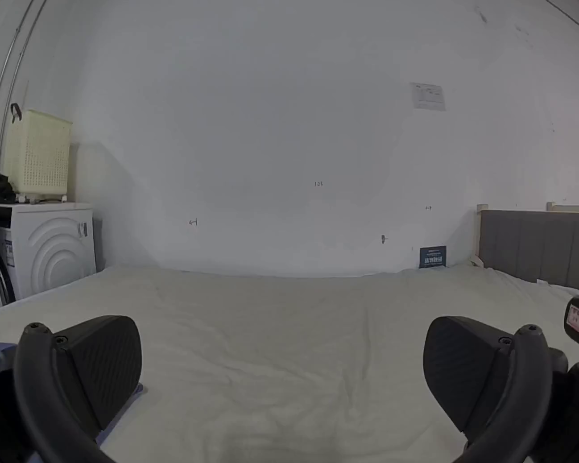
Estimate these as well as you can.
Work out how far the surface at (341, 35) is from the camera's viewpoint.
[1] 188 centimetres
[2] 113 centimetres
[3] 68 centimetres
Answer: 2
Check whether the surface at (102, 247) lies at a greater depth than the surface at (310, 298).
[1] No
[2] Yes
Answer: 2
How far away does the surface at (104, 64) sit from the point where this was shot?
[1] 115 centimetres
[2] 77 centimetres
[3] 170 centimetres
[4] 52 centimetres
Answer: 1
